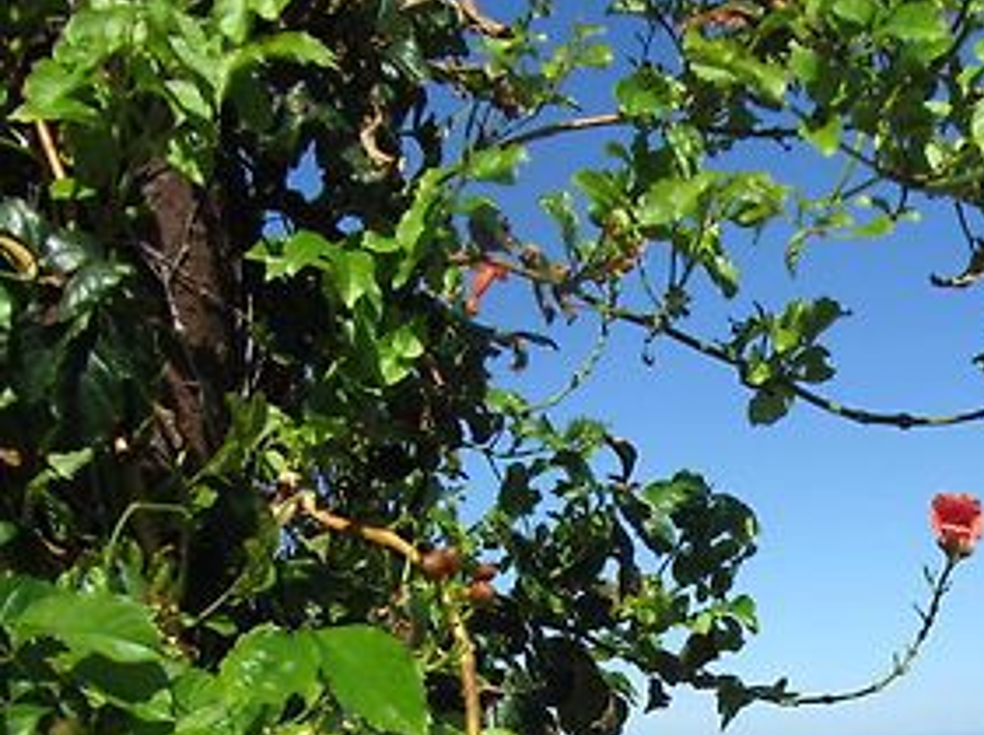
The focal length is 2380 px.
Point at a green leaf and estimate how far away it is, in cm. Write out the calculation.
Pixel: (92, 624)
Endpoints: (19, 614), (159, 638)
Apparent size = √((159 - 19)² + (638 - 614)²) = 142 px
Physical size ≈ 5.4 cm
Depth = focal length × physical size / apparent size = 2380 × 5.4 / 142 = 90.5 cm
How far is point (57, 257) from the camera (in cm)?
102.1
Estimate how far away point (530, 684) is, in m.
1.179
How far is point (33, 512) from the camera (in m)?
1.043
